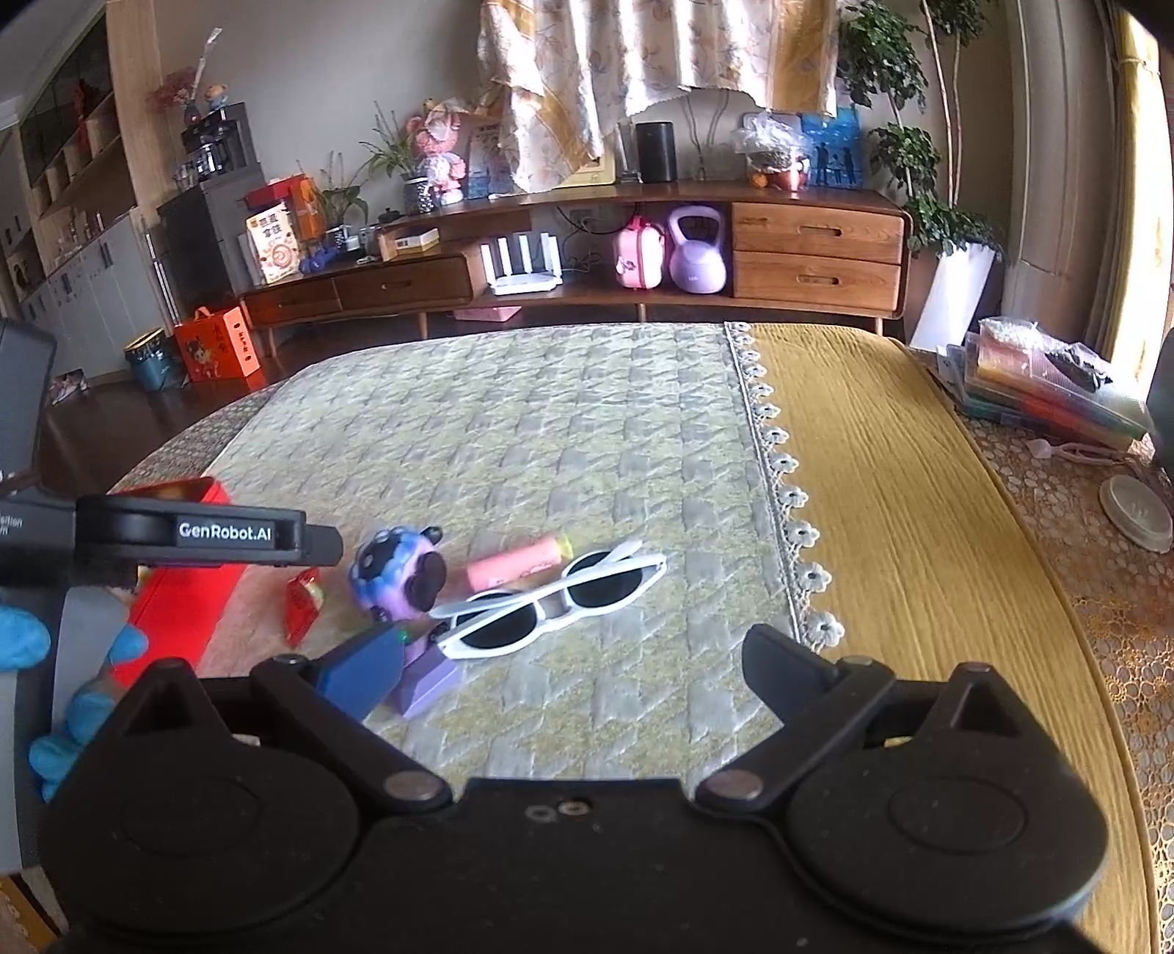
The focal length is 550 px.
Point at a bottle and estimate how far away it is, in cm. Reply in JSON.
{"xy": [503, 568], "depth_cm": 30.0}
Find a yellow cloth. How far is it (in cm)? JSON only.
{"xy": [939, 577], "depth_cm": 26.3}
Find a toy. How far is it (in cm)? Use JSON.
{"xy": [397, 571], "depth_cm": 26.4}
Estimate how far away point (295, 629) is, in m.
0.28
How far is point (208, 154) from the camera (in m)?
1.64
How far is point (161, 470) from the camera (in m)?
0.50
